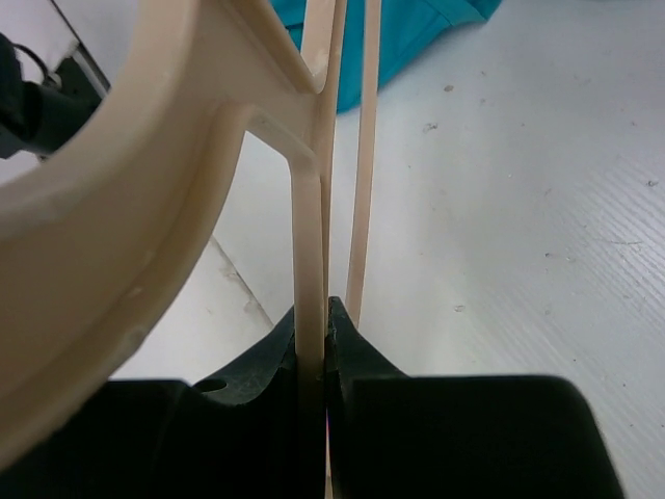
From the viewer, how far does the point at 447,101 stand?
26.9 centimetres

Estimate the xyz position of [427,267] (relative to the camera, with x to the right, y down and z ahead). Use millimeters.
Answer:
(60, 10, 267)

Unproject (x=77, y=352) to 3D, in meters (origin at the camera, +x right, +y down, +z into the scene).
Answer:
(-0.033, 0.013, 0.053)

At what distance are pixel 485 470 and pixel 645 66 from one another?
278 millimetres

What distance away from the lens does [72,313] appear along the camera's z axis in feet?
0.170

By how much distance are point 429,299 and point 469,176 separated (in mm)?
83

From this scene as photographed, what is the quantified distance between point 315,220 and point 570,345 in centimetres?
20.0

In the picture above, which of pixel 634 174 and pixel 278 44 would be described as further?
pixel 634 174

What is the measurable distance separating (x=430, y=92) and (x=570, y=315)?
16.5cm

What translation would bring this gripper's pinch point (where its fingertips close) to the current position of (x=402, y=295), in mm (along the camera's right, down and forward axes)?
(50, 9, 123)

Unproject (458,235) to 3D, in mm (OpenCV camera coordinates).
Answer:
(79, -11, 260)

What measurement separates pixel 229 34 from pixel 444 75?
0.237 metres

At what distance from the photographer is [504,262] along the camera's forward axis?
0.247m

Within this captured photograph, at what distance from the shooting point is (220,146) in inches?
2.72

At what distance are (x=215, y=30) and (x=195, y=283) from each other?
0.307m

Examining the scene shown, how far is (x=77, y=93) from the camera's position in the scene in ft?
1.435

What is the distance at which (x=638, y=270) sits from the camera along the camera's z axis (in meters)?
0.219

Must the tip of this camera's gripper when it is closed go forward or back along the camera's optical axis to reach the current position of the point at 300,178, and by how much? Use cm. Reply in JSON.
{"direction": "back", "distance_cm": 5.3}

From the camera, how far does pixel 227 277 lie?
0.335m

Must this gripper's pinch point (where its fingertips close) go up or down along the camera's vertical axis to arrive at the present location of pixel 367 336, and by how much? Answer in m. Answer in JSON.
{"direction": "down", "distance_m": 0.038}

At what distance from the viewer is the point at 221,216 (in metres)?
0.342

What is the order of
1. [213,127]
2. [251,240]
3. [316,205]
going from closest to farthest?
[213,127] < [316,205] < [251,240]

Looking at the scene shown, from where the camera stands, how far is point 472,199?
0.258m

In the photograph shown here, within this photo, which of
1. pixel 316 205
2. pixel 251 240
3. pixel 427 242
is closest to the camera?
pixel 316 205

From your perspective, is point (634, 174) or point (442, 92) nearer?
point (634, 174)

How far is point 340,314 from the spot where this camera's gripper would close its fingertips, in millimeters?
29

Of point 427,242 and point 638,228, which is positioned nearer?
point 638,228
